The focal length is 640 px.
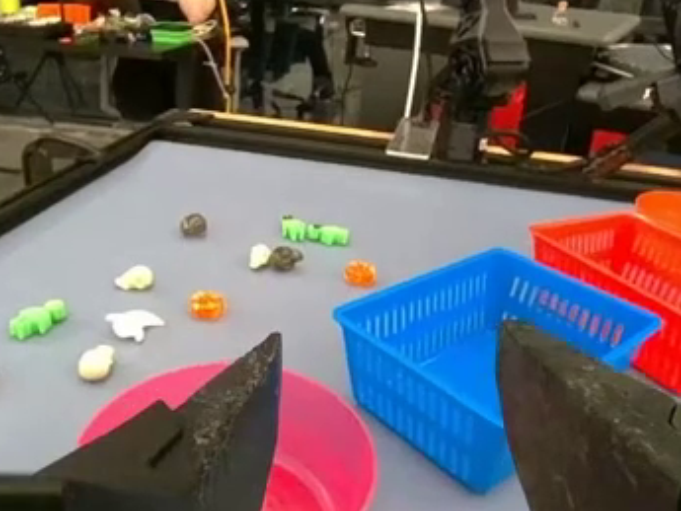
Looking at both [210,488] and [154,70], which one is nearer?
[210,488]

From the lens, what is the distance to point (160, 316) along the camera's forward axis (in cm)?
42.1

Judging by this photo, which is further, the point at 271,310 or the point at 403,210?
the point at 403,210

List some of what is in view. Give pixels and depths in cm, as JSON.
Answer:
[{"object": "pink bowl", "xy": [314, 464], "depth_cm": 29.7}]

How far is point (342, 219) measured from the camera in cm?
59.6

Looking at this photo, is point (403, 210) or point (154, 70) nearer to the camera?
point (403, 210)

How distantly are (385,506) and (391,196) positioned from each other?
0.408 metres

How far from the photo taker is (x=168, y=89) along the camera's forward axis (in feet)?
7.640

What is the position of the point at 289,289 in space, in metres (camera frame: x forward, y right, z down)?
(0.470, -0.038, 0.024)

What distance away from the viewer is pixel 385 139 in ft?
2.630

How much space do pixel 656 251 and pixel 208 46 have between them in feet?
6.896

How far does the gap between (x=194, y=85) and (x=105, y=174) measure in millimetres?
1768

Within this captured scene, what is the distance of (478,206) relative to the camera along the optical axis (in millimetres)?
660

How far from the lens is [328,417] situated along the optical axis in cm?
29.2

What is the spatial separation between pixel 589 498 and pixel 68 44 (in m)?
2.186

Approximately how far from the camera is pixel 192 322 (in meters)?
0.417

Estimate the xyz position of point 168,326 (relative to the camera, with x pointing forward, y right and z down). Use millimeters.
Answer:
(410, -111, 46)

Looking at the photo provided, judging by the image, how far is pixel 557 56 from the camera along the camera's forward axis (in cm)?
102.5
